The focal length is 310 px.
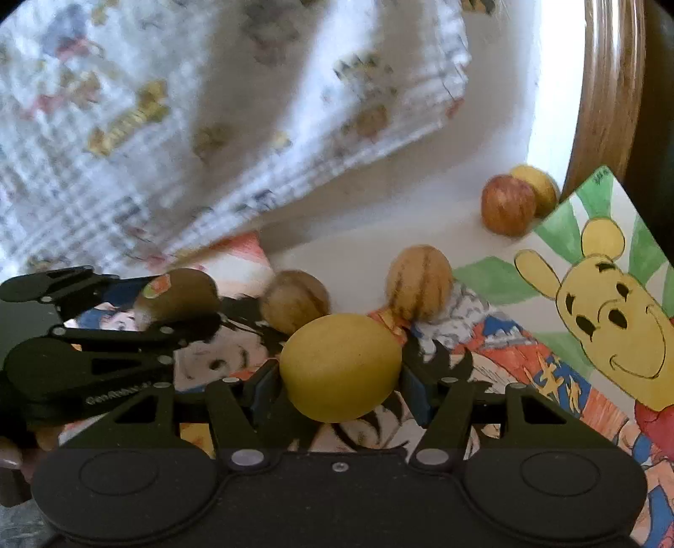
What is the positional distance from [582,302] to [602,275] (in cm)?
5.2

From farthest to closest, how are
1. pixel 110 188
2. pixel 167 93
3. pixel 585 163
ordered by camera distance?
pixel 585 163 → pixel 110 188 → pixel 167 93

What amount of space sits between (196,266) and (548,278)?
1.092ft

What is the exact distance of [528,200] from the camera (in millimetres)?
277

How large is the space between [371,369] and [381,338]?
1.4 centimetres

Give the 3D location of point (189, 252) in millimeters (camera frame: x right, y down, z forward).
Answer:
(-131, -33, 251)

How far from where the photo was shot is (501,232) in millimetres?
300

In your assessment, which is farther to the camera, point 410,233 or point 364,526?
point 410,233

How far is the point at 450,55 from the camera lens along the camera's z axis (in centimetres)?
20.4

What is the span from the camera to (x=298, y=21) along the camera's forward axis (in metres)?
0.166

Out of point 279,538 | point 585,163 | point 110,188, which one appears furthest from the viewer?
point 585,163

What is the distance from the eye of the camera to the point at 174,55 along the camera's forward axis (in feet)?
0.452

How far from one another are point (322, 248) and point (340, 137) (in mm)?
111

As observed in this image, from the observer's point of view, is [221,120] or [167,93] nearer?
[167,93]

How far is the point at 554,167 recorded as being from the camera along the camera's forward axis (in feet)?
1.025

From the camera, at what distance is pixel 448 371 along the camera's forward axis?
198 mm

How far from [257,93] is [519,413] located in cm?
24.0

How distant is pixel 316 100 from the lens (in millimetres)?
204

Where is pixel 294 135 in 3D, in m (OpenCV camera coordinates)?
(-0.035, -0.119, 0.220)

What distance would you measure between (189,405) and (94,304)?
0.152 metres

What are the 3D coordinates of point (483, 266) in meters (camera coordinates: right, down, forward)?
(0.133, -0.022, 0.272)

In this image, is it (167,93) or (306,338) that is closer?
(306,338)

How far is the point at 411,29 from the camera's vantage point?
0.597 ft
